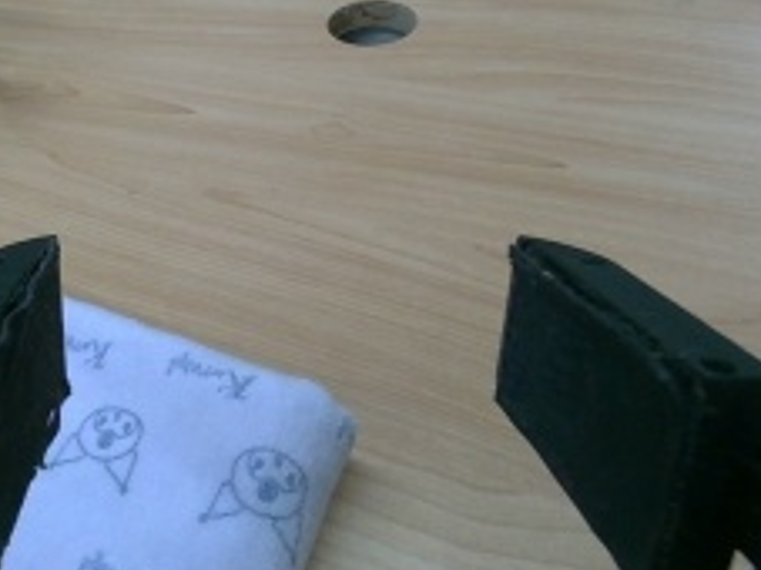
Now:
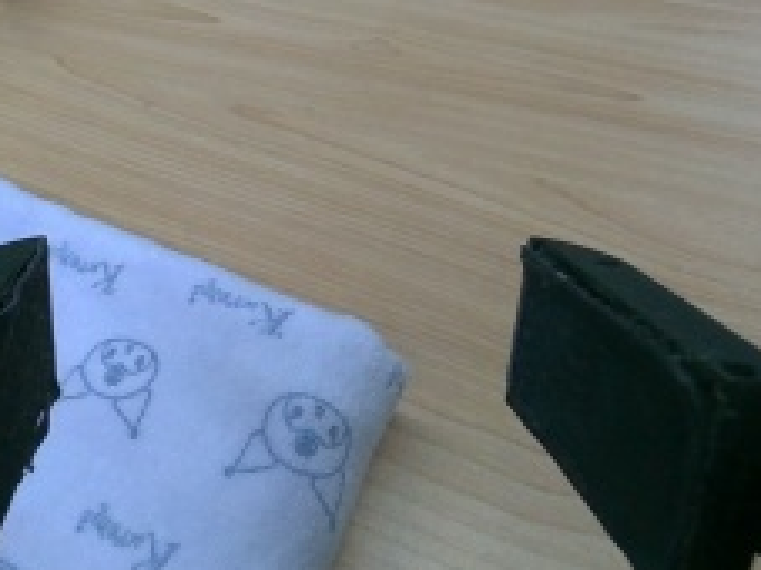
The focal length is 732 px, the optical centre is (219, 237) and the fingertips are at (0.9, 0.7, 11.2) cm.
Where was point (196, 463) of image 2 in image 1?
[176, 512]
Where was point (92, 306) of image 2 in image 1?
[86, 381]
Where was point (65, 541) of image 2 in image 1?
out of view
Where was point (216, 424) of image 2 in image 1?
[191, 477]
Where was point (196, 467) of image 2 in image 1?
[176, 516]
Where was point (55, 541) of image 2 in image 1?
out of view
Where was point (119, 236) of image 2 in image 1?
[106, 316]
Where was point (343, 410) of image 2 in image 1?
[299, 460]
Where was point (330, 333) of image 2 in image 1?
[287, 394]
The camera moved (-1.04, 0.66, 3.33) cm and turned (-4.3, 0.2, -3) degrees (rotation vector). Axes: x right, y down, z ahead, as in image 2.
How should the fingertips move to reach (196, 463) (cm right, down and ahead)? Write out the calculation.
Same point in image 1: (176, 512)
Lens distortion: small
Corrected for the turn = (176, 512) rotated by (4.3, -0.2, 3) degrees = (162, 448)
Disparity in x = 162 − 196 = -34 px
Pixels from centre = 162 − 219 = -57 px
Depth = (focal length × move right − pixels from centre × move ahead) / disparity = (732 × (-1.04) − (-57) × 3.33) / (-34) = (-761.28 − (-189.81)) / (-34) = -571.47 / (-34) = 16.8 cm
Right of the camera = (x − centre x) × depth / focal length = (196 − 219) × 16.8 / 732 = -0.5 cm
Down from the camera = (y − centre y) × depth / focal length = (463 − 237) × 16.8 / 732 = 5.2 cm
Offset = (right, down, depth) − fingertips = (-0.5, 5.2, 16.8) − (0.9, 0.7, 11.2) = (-1.4, 4.5, 5.6) cm
Is that point where the fingertips would close? no
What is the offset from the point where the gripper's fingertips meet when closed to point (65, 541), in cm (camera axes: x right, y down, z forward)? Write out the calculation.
Same point in image 1: out of view, so can't triangulate
Estimated depth ≈ 16.0 cm
Right of the camera = (x − centre x) × depth / focal length = (65 − 219) × 16.0 / 732 = -3.4 cm
Down from the camera = (y − centre y) × depth / focal length = (541 − 237) × 16.0 / 732 = 6.6 cm
Offset = (right, down, depth) − fingertips = (-3.4, 6.6, 16.0) − (0.9, 0.7, 11.2) = (-4.3, 5.9, 4.8) cm
Is that point where the fingertips would close? no
